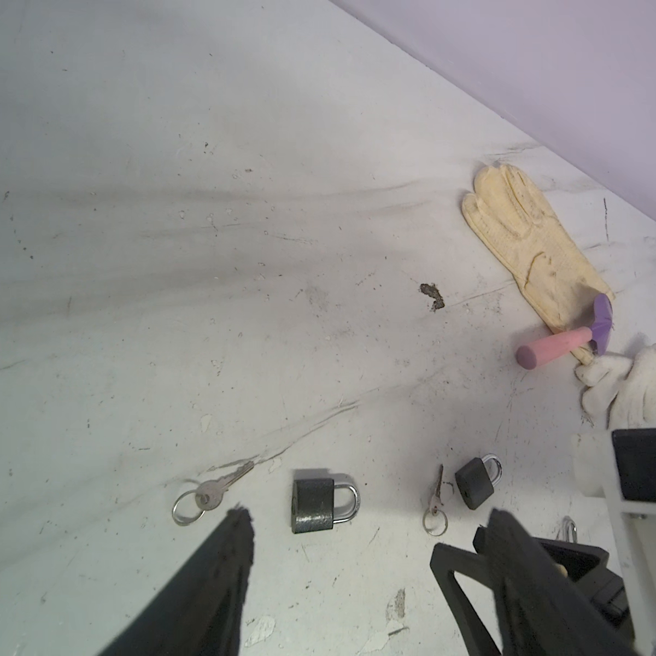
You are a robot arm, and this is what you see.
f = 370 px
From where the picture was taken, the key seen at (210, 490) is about 242 mm away.
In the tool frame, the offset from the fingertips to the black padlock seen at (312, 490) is 41 mm left, 127 mm down and 122 mm forward.
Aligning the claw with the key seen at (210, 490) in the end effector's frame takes 105 mm left and 113 mm down.
